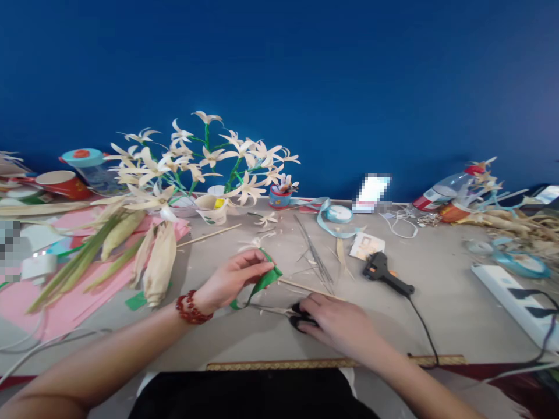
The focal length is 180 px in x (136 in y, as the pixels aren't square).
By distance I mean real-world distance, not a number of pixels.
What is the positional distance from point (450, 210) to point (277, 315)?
0.620 m

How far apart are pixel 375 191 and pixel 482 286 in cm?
37.9

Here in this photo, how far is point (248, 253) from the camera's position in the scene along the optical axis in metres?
0.308

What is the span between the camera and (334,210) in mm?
540

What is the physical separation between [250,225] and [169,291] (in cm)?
25.0

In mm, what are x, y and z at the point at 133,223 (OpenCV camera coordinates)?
(-357, 47, 441)

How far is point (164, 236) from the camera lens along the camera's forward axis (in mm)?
409

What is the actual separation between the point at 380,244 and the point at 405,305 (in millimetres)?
173

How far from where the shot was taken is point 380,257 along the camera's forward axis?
43.8 centimetres

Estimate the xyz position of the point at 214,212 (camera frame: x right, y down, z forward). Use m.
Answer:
(-0.157, 0.011, 0.437)

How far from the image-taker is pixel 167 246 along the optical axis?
0.388 meters

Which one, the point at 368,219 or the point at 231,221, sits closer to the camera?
the point at 231,221

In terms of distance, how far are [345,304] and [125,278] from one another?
1.387 ft

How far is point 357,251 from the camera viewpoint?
465 millimetres

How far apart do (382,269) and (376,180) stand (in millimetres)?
302

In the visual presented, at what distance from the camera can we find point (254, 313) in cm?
34.3

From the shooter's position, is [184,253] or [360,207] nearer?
[184,253]

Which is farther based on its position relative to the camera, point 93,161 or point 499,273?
point 499,273

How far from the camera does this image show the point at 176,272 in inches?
15.21

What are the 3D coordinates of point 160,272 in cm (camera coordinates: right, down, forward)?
(-23.0, 16.2, 35.2)

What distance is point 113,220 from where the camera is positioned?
422 millimetres
